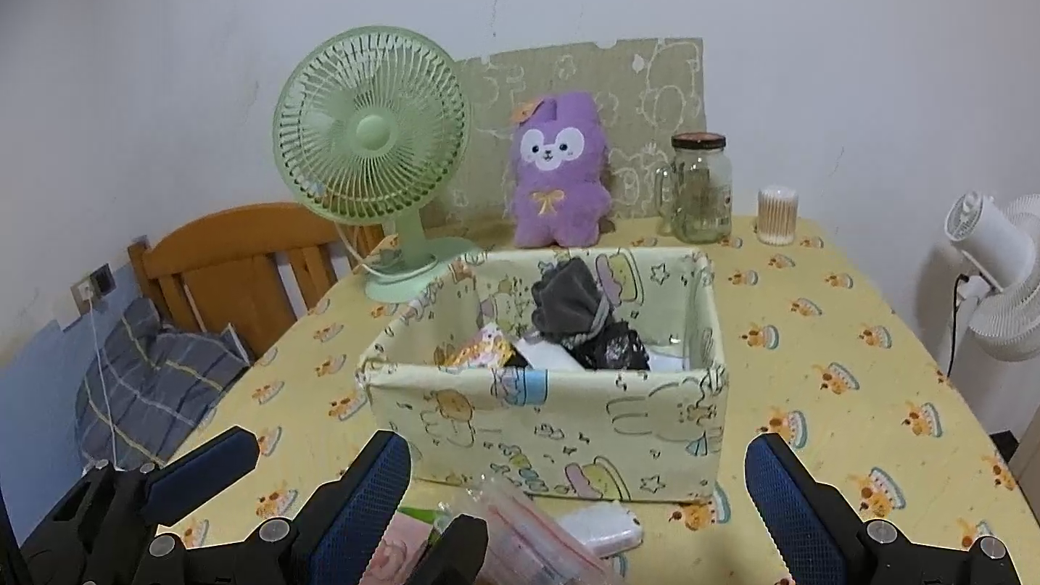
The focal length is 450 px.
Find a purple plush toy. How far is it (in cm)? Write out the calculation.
Location: (562, 198)
Edge pixels: (515, 172), (602, 168)
Span in pixels = sqrt((602 - 515)^2 + (172 - 168)^2) = 87 px
True span: about 12.0 cm
Depth = focal length * true span / span in pixels = 450 * 12.0 / 87 = 62.1 cm
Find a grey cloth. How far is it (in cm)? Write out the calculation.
Location: (570, 316)
Edge pixels: (535, 326), (597, 285)
Span in pixels = sqrt((597 - 535)^2 + (326 - 285)^2) = 74 px
True span: about 5.2 cm
Depth = focal length * true span / span in pixels = 450 * 5.2 / 74 = 31.6 cm
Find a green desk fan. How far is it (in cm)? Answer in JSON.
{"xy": [372, 113], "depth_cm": 37.2}
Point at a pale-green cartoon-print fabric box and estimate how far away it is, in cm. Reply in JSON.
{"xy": [574, 433], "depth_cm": 21.9}
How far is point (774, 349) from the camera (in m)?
0.356
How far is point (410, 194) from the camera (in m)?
0.455
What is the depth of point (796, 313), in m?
0.402
